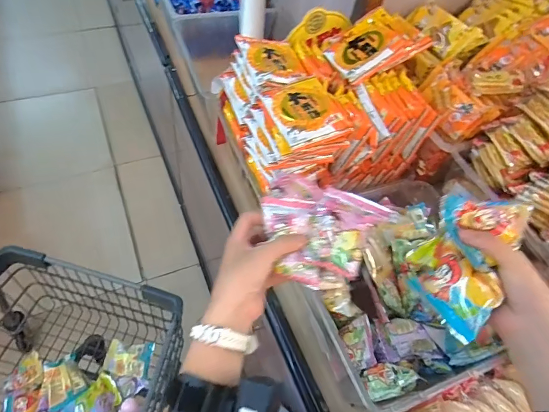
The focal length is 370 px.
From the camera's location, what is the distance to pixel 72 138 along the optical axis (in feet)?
5.67

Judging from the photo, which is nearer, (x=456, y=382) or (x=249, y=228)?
(x=249, y=228)

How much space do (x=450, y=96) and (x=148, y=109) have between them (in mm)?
1597

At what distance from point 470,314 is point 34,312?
0.88m

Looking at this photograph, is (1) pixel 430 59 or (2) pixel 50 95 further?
(2) pixel 50 95

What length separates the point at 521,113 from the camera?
0.59 m

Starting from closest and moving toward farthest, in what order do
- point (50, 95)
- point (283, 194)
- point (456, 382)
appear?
point (283, 194)
point (456, 382)
point (50, 95)

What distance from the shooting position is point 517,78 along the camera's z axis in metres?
0.59

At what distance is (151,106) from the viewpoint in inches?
73.59

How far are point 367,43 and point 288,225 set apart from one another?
0.40 meters

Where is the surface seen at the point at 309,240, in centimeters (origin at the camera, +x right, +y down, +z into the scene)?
(3.6, 3.6, 38.1)

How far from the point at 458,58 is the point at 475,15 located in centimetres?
12.5

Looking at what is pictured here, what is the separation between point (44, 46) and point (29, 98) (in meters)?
0.47

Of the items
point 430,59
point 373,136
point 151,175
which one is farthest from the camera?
point 151,175

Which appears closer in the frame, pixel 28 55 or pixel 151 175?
pixel 151 175

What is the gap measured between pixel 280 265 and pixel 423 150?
41.2 cm

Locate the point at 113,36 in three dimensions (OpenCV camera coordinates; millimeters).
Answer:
(-975, -1019, 2143)

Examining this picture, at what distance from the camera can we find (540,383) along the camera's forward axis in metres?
0.33

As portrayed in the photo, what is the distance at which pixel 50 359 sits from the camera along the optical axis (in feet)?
2.52

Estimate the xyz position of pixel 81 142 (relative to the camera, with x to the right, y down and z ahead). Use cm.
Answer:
(-94.5, -31.0, 172.2)

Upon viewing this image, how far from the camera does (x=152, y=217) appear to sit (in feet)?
5.03

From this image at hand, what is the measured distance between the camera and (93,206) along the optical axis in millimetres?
1653

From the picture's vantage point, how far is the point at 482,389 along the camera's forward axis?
48.7 cm
